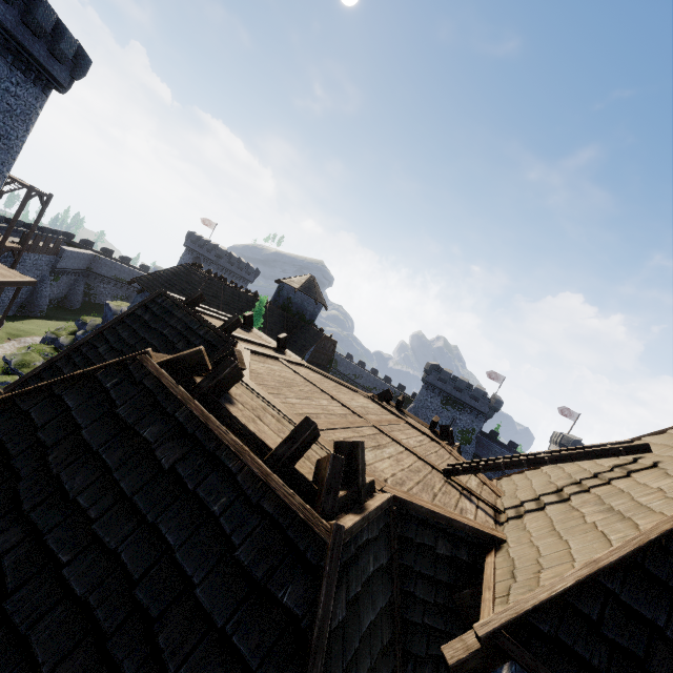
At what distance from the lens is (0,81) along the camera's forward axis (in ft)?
65.3

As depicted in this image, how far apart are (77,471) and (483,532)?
454 centimetres

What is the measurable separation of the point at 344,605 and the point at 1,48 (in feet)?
102

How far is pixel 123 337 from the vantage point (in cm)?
764

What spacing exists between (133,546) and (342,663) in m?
1.77

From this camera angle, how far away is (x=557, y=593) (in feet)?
9.08

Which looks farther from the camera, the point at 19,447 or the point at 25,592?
the point at 19,447

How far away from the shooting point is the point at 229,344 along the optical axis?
7.16 metres

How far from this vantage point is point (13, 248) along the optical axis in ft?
104

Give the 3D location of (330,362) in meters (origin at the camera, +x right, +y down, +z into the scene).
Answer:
(-0.65, 2.88, 37.56)

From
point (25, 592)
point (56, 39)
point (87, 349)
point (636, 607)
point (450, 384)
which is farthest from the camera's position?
point (450, 384)

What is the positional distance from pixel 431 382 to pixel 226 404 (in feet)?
166

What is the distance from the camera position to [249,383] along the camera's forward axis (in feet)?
16.3

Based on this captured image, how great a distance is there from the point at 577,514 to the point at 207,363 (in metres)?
5.00

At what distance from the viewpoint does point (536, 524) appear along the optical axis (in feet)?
14.8

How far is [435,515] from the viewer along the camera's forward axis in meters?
4.03

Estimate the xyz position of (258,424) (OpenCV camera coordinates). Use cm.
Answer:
(-89, 100, 384)

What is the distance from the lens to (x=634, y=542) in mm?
2967

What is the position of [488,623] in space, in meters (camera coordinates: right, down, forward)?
(1.22, 2.30, 2.71)

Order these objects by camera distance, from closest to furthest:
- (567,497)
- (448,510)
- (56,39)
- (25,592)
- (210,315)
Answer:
1. (25,592)
2. (448,510)
3. (567,497)
4. (210,315)
5. (56,39)

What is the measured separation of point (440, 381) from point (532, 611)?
50.3 meters

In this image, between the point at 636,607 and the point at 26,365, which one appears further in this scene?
the point at 26,365

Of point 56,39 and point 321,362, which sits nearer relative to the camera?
point 56,39
